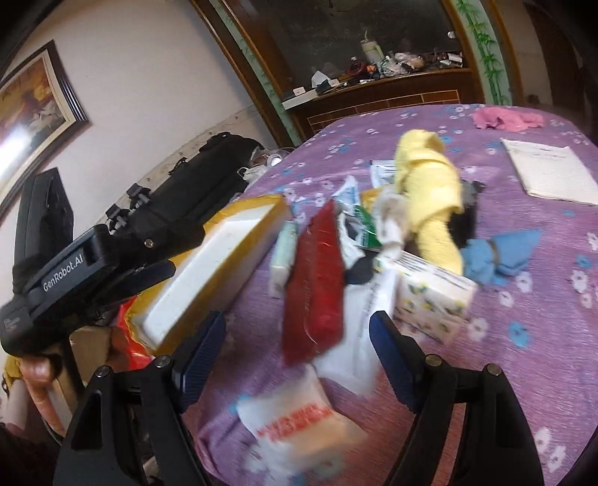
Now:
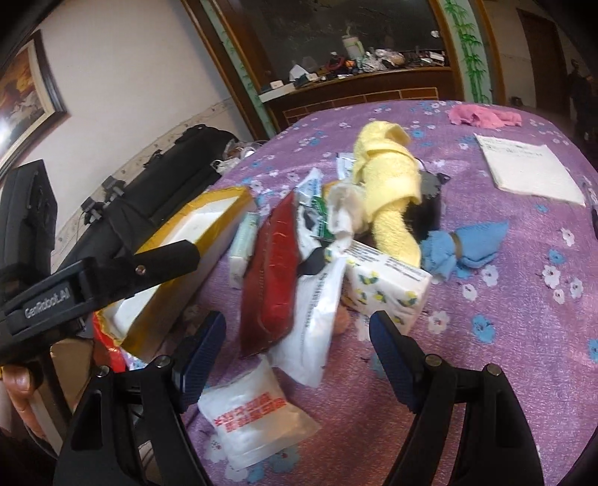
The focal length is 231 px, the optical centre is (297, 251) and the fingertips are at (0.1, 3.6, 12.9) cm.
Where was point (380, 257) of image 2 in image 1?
[428, 267]
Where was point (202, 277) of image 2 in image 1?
[239, 286]
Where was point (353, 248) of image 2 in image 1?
[402, 258]
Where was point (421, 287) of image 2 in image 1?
[467, 295]
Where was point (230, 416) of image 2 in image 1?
[273, 426]
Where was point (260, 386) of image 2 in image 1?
[306, 396]
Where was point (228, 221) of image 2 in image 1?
[264, 229]
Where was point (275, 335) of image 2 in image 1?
[323, 346]
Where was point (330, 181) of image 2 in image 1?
[365, 189]
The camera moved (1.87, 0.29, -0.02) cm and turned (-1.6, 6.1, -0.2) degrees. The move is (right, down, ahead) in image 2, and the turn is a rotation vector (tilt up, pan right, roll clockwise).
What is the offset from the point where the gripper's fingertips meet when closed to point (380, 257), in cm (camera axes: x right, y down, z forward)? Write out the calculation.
Match in image 1: (428, 267)
Lens distortion: too large to triangulate
Depth ≈ 14.6 cm
Right of the camera ≈ 5.5 cm
Down from the camera ≈ 0.4 cm
From the fingertips = (right, down, depth) - fingertips = (5.5, 0.4, 14.6) - (0.1, 3.6, 12.9) = (5.4, -3.2, 1.7) cm
Would closing now pinch that exact spot? no
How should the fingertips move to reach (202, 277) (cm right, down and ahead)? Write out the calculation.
Match in image 1: (239, 286)
Lens distortion: too large to triangulate
Depth ≈ 29.3 cm
Right of the camera ≈ -12.9 cm
Down from the camera ≈ 3.4 cm
From the fingertips = (right, down, depth) - fingertips = (-12.9, 3.4, 29.3) - (0.1, 3.6, 12.9) = (-13.0, -0.2, 16.4) cm
Would closing now pinch that exact spot? no
